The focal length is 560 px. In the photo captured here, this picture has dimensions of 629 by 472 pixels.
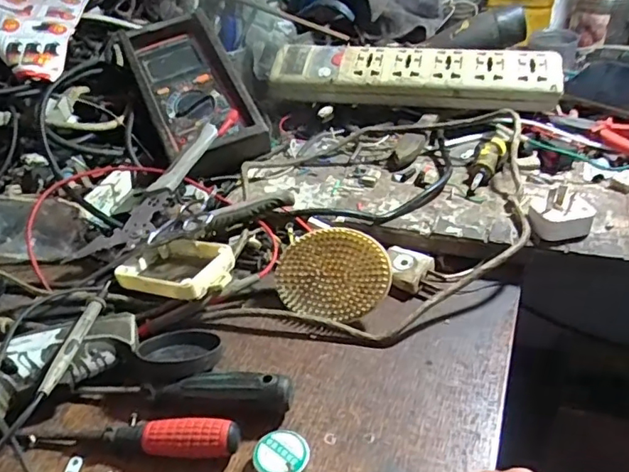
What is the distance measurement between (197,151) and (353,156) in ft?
0.584

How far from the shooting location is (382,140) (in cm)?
65.0

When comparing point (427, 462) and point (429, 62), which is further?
point (429, 62)

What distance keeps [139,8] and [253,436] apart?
0.785 meters

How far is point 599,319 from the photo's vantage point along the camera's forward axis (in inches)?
49.51

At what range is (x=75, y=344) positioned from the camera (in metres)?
0.361

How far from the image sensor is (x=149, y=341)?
0.414 m

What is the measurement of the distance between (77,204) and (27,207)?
0.182ft

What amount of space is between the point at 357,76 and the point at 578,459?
932 millimetres

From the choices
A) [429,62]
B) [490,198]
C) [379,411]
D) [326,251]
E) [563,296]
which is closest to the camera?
[379,411]

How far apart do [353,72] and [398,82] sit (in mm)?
55

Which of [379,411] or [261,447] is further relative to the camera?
[379,411]

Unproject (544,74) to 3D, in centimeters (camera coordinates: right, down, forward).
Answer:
(25.8, -18.1, 62.2)

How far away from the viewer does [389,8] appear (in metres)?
0.925

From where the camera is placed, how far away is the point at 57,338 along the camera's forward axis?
383 millimetres

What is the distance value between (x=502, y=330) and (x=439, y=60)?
38.0 centimetres

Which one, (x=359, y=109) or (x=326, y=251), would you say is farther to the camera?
(x=359, y=109)

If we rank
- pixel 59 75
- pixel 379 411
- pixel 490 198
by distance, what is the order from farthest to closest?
pixel 59 75 → pixel 490 198 → pixel 379 411

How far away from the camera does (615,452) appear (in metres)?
1.105

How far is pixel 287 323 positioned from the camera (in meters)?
0.439

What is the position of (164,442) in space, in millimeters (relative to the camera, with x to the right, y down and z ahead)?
(-90, 124, 333)

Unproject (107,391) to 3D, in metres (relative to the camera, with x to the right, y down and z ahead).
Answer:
(-0.143, 0.107, 0.383)

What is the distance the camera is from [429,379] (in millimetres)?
393
